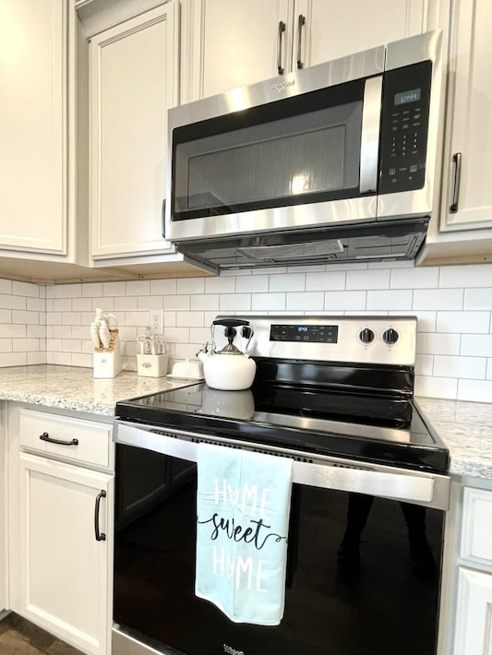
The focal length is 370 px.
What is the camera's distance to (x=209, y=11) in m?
1.29

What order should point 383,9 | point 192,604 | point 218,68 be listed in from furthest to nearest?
point 218,68
point 383,9
point 192,604

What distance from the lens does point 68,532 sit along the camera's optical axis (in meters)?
1.14

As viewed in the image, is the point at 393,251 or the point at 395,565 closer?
the point at 395,565

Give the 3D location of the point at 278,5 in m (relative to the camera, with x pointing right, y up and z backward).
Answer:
(0.09, 0.97, -1.19)

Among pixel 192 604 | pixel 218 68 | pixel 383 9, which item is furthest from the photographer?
pixel 218 68

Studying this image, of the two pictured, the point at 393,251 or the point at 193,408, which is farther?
the point at 393,251

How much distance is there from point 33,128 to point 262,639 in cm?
186

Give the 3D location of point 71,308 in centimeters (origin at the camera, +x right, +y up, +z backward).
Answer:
(-95, 10, -198)

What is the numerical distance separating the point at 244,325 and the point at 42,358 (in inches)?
51.4

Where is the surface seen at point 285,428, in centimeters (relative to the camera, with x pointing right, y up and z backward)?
(9, -22, -79)

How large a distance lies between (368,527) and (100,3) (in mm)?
1964

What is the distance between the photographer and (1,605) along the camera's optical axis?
1.24m

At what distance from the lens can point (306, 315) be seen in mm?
1438

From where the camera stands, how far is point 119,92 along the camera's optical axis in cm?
149

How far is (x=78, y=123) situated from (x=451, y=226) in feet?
4.70

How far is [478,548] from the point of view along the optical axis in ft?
2.28

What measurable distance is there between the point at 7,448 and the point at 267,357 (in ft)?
3.29

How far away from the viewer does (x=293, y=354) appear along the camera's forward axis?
1.41m

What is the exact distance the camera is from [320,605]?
757mm

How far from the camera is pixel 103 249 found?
153 cm

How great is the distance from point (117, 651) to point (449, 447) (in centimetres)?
107

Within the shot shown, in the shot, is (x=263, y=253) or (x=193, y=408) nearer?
(x=193, y=408)
